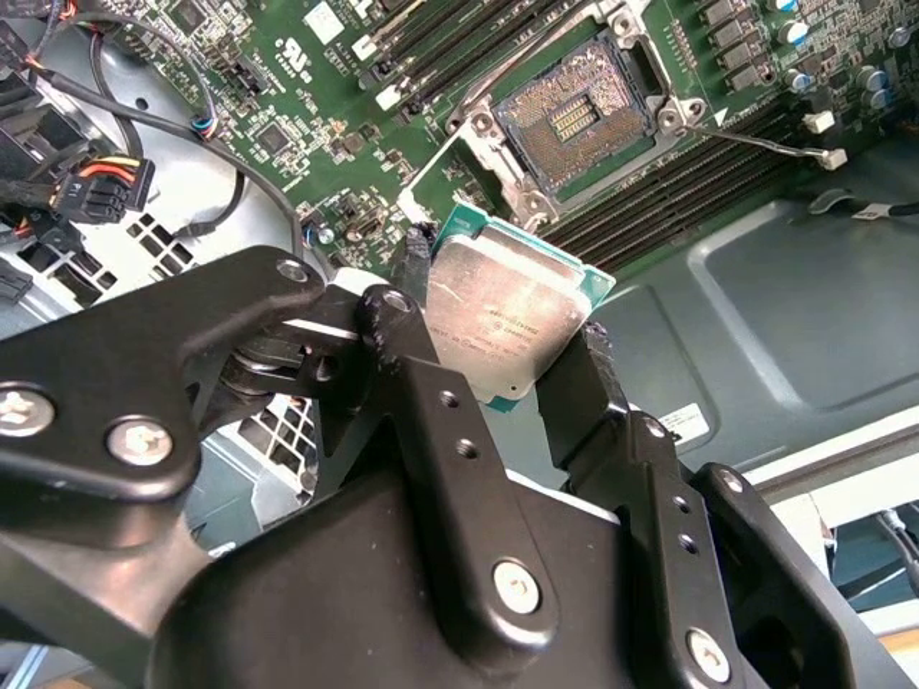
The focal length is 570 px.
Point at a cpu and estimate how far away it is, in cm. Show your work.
Position in the image: (503, 310)
Edges: (428, 276), (563, 348)
Size in pixels = sqrt((563 - 428)^2 + (348 - 276)^2) = 153 px
Actual size: about 3.9 cm
Depth = focal length * actual size / size in pixels = 570 * 3.9 / 153 = 14.5 cm
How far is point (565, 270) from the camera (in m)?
0.143
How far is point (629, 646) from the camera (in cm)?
7.2
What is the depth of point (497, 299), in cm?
14.1
